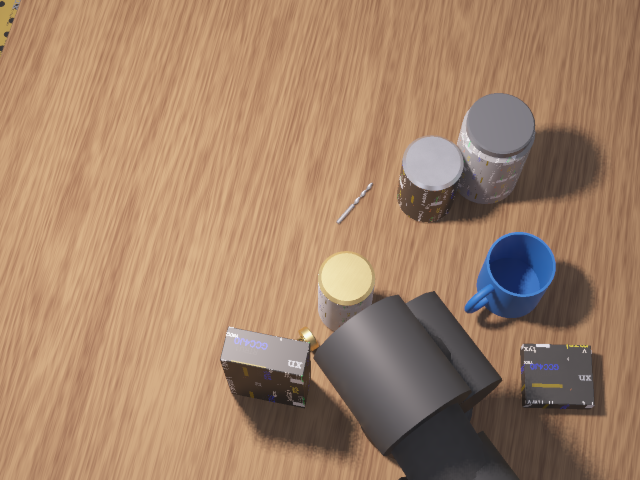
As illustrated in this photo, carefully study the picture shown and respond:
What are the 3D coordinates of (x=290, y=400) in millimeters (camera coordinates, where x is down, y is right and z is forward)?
(190, -35, 1272)

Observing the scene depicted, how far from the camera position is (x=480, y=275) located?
132.3cm

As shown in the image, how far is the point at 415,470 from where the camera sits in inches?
39.48

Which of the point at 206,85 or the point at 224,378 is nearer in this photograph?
the point at 224,378

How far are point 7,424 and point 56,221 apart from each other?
0.27 m

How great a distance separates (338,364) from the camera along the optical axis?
3.274ft

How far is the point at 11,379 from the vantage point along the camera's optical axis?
131.1 centimetres

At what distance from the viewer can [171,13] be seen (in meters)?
1.50

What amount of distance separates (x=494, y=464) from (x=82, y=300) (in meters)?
0.59

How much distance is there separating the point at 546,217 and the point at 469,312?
0.610 ft

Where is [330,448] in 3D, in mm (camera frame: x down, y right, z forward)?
(249, 13, 1281)

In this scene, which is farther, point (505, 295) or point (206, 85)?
point (206, 85)

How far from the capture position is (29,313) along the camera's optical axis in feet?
4.40

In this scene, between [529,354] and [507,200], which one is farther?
[507,200]

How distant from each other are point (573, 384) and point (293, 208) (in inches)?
16.31

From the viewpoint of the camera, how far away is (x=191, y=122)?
143.7 cm

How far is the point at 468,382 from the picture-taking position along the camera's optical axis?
1.05 m
